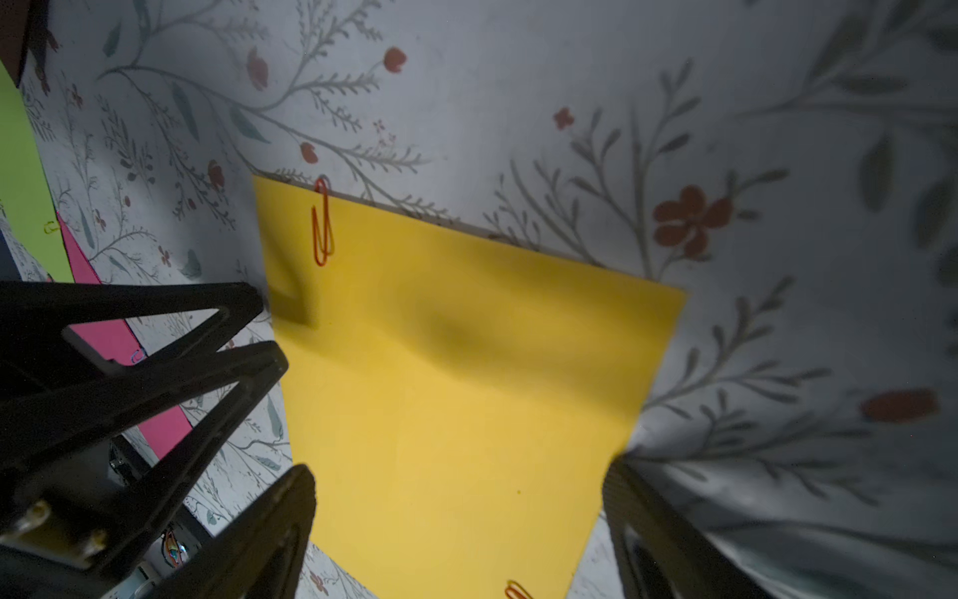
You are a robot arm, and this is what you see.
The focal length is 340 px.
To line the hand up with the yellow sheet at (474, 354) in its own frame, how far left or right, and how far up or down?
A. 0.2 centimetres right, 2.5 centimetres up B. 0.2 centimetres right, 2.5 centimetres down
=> A.
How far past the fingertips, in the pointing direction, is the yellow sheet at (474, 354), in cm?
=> 2.4 centimetres.
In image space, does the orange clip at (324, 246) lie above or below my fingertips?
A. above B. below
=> A.
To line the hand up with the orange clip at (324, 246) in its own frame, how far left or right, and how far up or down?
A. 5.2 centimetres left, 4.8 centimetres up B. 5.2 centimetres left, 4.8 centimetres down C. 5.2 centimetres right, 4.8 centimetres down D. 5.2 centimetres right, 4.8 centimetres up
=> A.
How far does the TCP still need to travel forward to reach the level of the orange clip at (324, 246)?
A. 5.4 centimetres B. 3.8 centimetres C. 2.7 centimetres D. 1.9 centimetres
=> A.
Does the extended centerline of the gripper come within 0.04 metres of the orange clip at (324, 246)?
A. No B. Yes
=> A.
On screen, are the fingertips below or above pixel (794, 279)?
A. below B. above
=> A.
